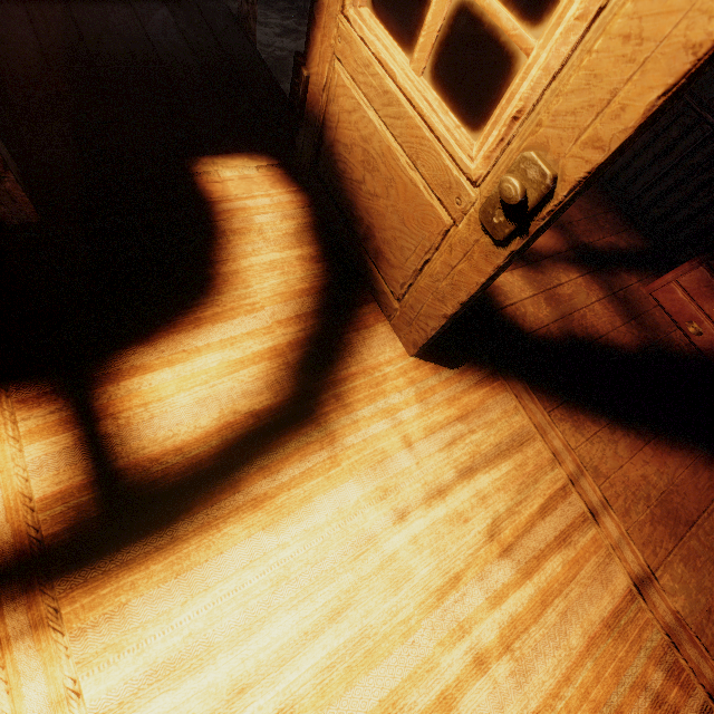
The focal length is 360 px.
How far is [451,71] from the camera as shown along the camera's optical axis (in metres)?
2.27

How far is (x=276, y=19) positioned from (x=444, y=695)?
23.4 ft

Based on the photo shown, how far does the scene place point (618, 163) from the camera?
3.51 metres

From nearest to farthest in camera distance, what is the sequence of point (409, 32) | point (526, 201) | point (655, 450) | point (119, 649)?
1. point (526, 201)
2. point (119, 649)
3. point (409, 32)
4. point (655, 450)

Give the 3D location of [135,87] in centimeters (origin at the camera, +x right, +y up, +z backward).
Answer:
(-148, 180, -238)

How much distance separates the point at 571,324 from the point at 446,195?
1.75m

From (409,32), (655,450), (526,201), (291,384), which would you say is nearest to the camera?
(526,201)

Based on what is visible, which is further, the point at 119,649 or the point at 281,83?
the point at 281,83

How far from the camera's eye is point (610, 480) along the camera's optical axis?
7.01ft

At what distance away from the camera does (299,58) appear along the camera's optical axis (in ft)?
6.34

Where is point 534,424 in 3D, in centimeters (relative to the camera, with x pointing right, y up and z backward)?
(105, -40, -210)

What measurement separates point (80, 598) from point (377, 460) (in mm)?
1221

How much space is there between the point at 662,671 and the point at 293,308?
8.36 ft

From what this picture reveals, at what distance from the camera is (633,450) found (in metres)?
2.29

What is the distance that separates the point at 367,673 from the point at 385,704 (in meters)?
0.12

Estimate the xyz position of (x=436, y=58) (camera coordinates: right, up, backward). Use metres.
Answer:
(0.45, 1.69, -2.02)

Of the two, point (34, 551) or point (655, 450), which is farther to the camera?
point (655, 450)

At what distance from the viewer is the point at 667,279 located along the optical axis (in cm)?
292

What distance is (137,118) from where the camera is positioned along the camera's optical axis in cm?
227

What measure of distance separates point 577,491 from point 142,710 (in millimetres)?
2142

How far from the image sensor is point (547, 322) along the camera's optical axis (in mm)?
2561

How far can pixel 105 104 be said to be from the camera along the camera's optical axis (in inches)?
88.4

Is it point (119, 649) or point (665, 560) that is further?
point (665, 560)
